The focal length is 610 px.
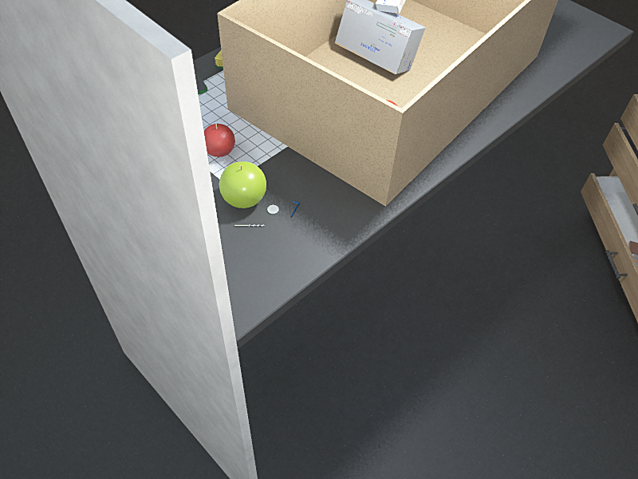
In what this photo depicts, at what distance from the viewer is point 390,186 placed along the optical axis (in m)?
1.079

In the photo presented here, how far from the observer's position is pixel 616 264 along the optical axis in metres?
1.977

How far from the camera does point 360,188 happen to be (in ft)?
3.717

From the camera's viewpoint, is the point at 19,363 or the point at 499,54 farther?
the point at 19,363

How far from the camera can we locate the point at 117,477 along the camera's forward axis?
65.65 inches

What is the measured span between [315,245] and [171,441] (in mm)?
967

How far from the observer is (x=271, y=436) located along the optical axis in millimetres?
1749

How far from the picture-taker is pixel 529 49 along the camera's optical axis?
1.327 meters

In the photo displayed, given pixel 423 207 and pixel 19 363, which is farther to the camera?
pixel 423 207

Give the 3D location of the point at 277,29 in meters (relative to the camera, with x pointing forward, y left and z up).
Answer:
(1.238, 0.085, 0.424)

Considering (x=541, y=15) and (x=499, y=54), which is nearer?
(x=499, y=54)

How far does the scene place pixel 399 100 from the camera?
4.247 feet

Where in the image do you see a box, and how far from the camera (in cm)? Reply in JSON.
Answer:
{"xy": [379, 36], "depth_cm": 130.0}

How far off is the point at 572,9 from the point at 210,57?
0.904 m

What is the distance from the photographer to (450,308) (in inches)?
79.86

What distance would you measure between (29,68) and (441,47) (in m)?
0.907

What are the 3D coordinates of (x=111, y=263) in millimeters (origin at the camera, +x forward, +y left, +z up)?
(1219, 413, -48)

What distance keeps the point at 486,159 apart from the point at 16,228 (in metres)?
1.791
